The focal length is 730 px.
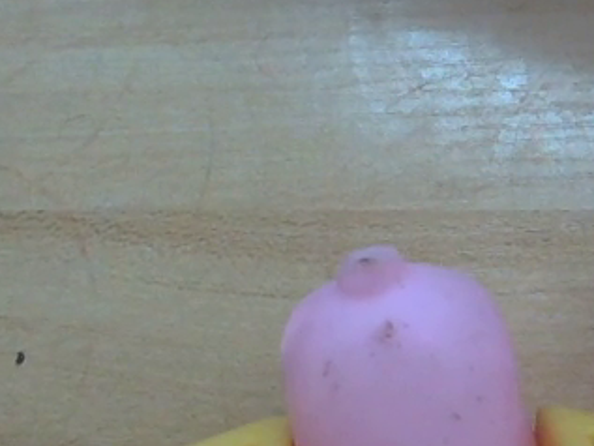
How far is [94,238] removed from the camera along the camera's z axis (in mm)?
128

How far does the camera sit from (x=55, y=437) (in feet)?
0.387

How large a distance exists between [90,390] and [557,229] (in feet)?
0.251

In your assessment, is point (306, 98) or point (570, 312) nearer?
point (570, 312)

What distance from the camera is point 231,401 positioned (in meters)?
0.115

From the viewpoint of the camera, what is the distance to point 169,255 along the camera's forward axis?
12.5 cm

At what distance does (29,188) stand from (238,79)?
0.040 meters

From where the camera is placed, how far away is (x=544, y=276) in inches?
4.38

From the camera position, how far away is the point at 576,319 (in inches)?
4.26

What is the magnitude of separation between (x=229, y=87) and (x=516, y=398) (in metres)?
0.076

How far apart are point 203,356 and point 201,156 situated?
34 millimetres

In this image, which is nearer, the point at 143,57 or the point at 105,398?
the point at 105,398

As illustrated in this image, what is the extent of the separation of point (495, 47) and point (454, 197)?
1.18 inches

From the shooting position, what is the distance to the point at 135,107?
0.444 feet

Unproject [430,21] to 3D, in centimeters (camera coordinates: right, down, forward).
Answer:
(2.4, -3.7, 13.1)

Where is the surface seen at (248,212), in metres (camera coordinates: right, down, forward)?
(-0.008, -0.002, 0.125)

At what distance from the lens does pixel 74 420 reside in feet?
0.388

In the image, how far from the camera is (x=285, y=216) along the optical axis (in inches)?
4.84

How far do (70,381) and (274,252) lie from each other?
36 millimetres

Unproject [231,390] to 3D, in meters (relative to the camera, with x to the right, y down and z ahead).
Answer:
(-0.009, 0.025, 0.115)
